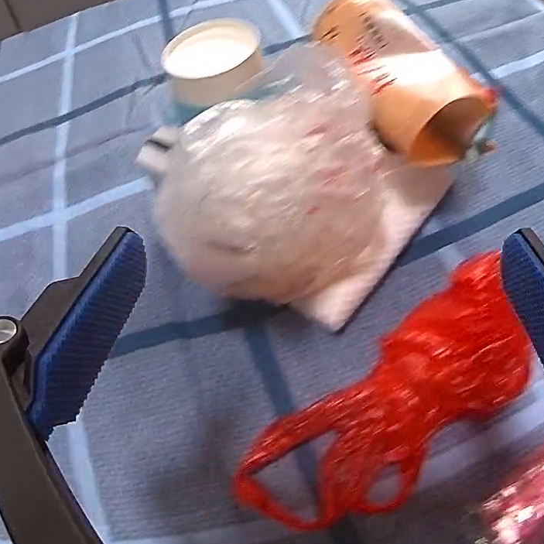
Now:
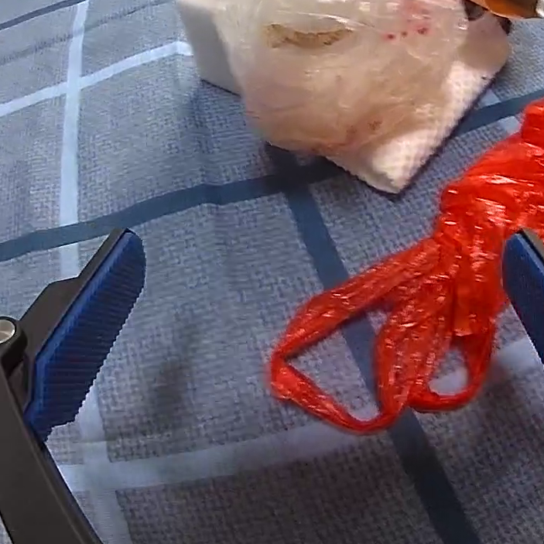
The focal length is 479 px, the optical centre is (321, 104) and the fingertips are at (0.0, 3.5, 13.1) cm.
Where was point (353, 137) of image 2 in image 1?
[293, 290]
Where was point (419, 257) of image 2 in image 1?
[358, 396]
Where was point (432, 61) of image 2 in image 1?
[356, 230]
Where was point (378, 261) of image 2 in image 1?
[323, 393]
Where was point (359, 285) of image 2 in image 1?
[308, 417]
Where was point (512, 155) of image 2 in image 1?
[439, 315]
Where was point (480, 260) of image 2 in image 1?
[410, 401]
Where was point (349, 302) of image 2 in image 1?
[299, 430]
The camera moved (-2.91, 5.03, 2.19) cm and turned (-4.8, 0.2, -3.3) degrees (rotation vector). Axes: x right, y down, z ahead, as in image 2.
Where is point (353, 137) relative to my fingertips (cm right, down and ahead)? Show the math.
Match in image 1: (293, 290)
Lens distortion: too large to triangulate
Estimated depth ≈ 17.8 cm
Right of the camera = (x − centre x) × depth ÷ focal length = (353 − 321) × 17.8 ÷ 479 = 1.2 cm
Down from the camera = (y − centre y) × depth ÷ focal length = (137 − 104) × 17.8 ÷ 479 = 1.2 cm
Offset = (right, down, depth) − fingertips = (1.2, 1.2, 17.8) − (0.0, 3.5, 13.1) = (1.2, -2.3, 4.7) cm
Between the fingers? no
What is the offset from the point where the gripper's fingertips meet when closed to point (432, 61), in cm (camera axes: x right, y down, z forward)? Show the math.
Match in image 1: (356, 230)
Lens distortion: small
Corrected for the turn = (356, 230) rotated by (4.8, -0.2, 3.3) degrees = (348, 190)
Shift in y = 190 − 61 = 129 px
Pixels from centre = 190 − 104 = 86 px
Depth = (focal length × move down − pixels from centre × move ahead) ÷ shift = (479 × 5.03 − 86 × 2.19) ÷ 129 = (2409.37 − 188.34) ÷ 129 = 2221.03 ÷ 129 = 17.2 cm
Right of the camera = (x − centre x) × depth ÷ focal length = (432 − 321) × 17.2 ÷ 479 = 4.0 cm
Down from the camera = (y − centre y) × depth ÷ focal length = (61 − 104) × 17.2 ÷ 479 = -1.5 cm
Offset = (right, down, depth) − fingertips = (4.0, -1.5, 17.2) − (0.0, 3.5, 13.1) = (4.0, -5.0, 4.1) cm
Between the fingers? no
